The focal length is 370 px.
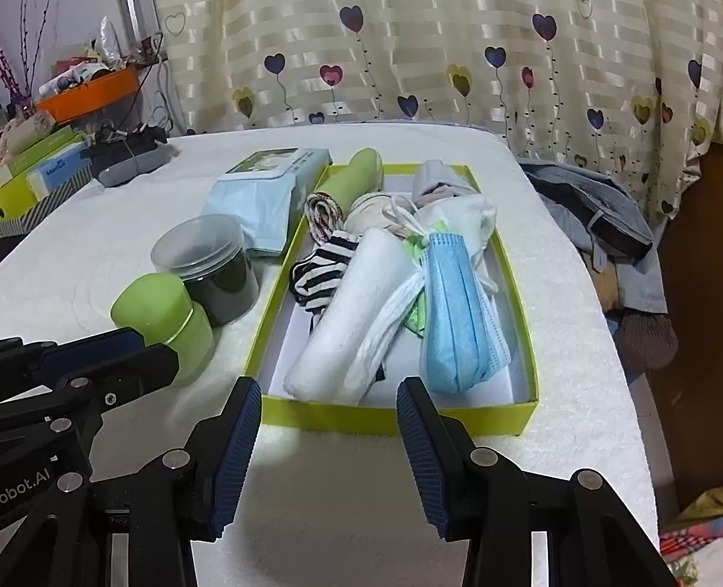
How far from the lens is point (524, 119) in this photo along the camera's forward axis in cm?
72.0

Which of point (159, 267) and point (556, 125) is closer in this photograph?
point (159, 267)

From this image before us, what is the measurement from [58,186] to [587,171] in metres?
1.057

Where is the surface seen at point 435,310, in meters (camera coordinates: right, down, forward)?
(0.038, 0.008, 0.187)

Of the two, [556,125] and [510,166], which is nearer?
[510,166]

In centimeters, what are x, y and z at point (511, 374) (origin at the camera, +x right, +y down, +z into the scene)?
(9.0, 4.7, 20.4)

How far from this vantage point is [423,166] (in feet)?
1.075

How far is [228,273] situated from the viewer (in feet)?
0.777

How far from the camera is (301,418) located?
0.600ft

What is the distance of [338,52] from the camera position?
2.206 ft

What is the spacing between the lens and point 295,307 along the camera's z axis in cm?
25.5

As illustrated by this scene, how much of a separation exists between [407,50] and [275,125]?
33.0 centimetres

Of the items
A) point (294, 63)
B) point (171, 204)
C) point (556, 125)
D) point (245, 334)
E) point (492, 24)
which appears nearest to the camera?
point (245, 334)

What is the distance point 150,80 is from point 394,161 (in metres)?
0.777

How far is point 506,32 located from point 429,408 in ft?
2.590

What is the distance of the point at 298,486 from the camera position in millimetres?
168

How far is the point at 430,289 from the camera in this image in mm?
196

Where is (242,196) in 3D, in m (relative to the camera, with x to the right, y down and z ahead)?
(-0.095, -0.079, 0.283)

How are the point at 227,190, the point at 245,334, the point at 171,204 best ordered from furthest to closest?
the point at 171,204 > the point at 227,190 > the point at 245,334

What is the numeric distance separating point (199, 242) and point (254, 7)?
65.1 cm

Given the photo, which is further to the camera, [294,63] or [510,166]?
[294,63]

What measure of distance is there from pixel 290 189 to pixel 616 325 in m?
0.661

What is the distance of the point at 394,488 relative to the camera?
0.543 feet
